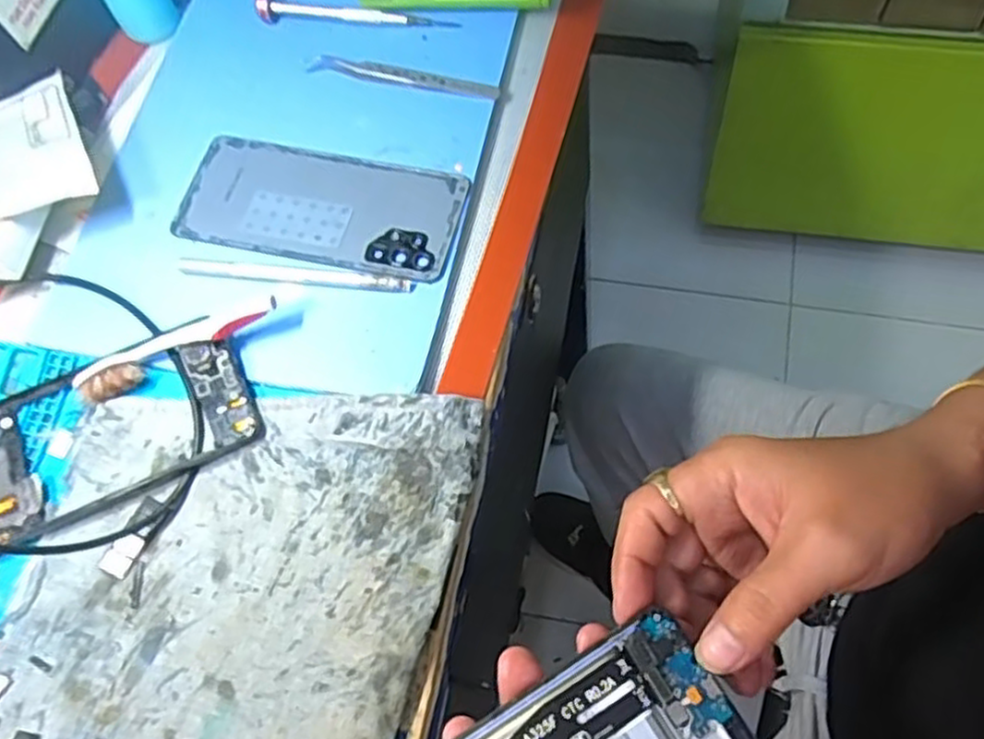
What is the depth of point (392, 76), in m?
0.428
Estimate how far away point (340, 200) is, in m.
0.404
